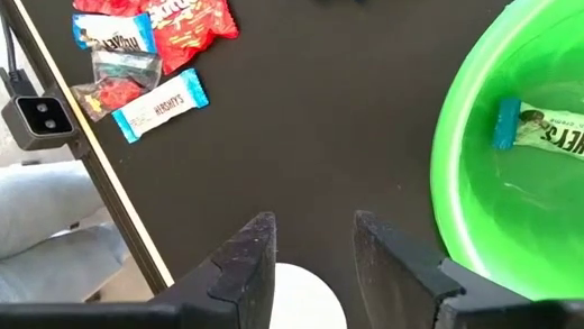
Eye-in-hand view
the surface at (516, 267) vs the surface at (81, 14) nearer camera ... surface at (516, 267)
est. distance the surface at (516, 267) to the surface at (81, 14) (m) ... 0.407
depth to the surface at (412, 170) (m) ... 0.281
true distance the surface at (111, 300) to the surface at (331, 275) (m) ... 1.562
